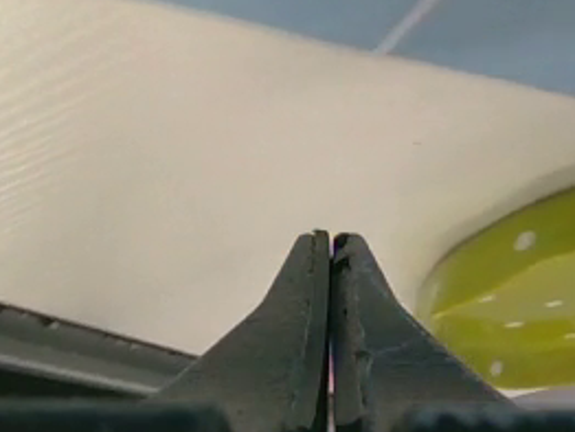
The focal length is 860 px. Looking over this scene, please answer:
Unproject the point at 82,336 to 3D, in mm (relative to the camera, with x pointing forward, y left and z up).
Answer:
(349, 80, -47)

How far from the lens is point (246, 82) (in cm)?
18.7

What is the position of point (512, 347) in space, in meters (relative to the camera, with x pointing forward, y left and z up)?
(0.373, -0.098, -0.057)

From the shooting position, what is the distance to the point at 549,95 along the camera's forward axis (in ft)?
0.668

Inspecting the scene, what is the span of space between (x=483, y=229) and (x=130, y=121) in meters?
0.132

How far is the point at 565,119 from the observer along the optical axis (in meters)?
0.215

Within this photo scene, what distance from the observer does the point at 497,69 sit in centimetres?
19.0

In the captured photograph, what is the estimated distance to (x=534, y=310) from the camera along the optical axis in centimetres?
33.7

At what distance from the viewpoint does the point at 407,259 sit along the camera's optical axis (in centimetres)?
29.8

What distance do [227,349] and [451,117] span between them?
0.129 meters

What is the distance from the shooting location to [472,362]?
367 millimetres

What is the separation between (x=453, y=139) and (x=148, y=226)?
0.302 ft

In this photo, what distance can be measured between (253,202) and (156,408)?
0.682 ft

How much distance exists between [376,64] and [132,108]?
55 mm

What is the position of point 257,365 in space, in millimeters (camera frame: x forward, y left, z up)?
(90, 3, -15)

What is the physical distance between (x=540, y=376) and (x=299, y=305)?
1.013ft

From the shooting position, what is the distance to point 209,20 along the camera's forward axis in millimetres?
165

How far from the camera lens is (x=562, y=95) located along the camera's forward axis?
20.4cm
